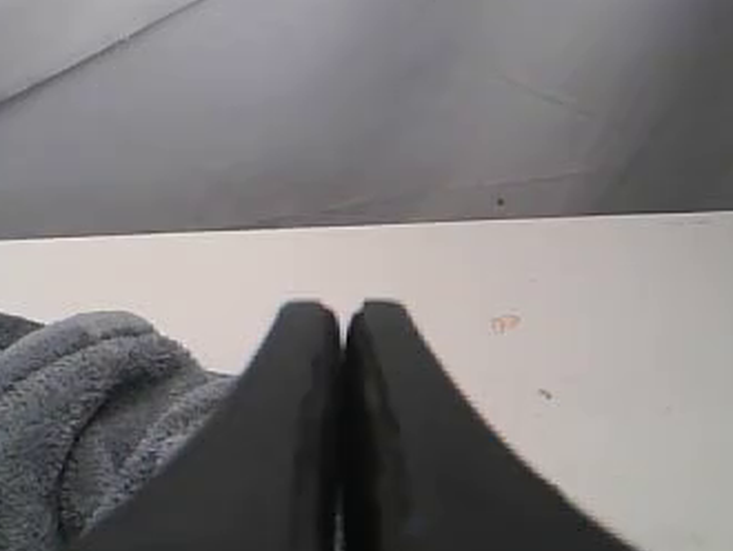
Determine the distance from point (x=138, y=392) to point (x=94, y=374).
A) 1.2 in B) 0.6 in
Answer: A) 1.2 in
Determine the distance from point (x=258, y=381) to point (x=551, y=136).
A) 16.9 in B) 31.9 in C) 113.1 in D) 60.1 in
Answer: B) 31.9 in
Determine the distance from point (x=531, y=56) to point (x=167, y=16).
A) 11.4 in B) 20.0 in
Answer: A) 11.4 in
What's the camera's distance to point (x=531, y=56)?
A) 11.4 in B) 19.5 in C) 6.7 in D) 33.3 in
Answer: D) 33.3 in
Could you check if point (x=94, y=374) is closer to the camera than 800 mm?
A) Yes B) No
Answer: A) Yes
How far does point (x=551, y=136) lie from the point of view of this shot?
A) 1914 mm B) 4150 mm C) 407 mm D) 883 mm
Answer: D) 883 mm
